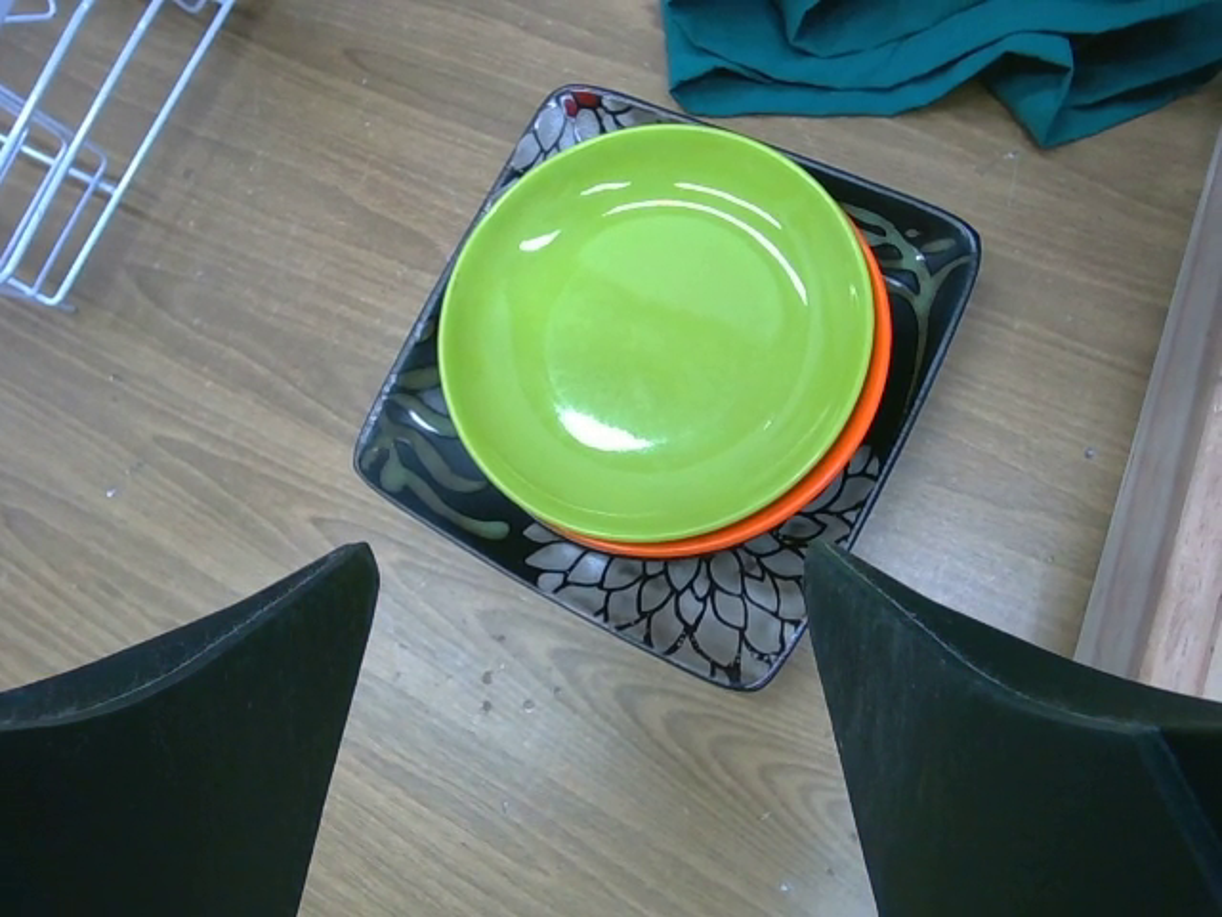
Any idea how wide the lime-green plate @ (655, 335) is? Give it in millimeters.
Looks like 149 millimeters.
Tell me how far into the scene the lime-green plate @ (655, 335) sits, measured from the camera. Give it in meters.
About 0.268 meters from the camera.
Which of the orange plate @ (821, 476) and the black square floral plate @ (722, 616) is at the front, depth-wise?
The orange plate is in front.
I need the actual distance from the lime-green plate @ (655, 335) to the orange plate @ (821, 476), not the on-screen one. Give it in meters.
They're about 0.078 meters apart.
